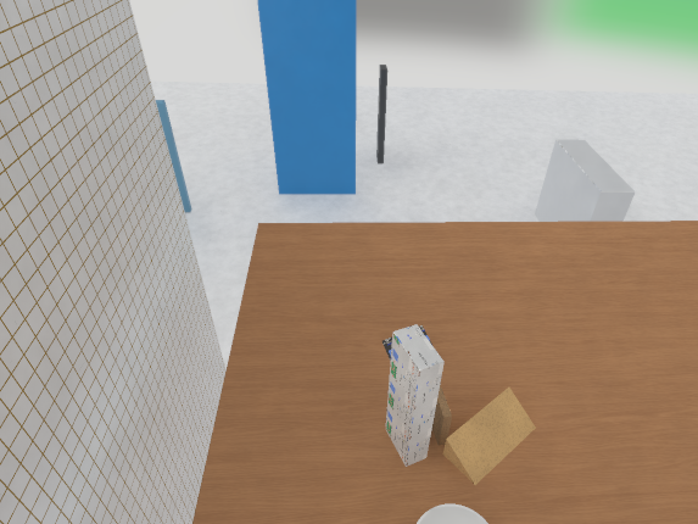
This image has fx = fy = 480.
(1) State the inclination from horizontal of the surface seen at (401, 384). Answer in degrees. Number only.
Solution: 90
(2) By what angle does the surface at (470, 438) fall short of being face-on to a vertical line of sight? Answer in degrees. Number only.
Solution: 33
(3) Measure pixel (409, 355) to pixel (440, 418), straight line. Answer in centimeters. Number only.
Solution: 17.0
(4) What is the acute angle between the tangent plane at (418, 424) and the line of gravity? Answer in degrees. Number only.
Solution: 0
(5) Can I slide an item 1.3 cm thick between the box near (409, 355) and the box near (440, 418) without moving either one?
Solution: yes
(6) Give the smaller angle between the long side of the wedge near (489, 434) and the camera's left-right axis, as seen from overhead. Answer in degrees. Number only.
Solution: 38
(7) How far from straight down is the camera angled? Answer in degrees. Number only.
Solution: 53
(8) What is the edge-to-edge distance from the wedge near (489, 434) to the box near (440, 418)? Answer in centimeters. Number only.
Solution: 0.8
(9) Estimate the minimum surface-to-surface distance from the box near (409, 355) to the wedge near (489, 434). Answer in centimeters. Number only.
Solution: 2.6
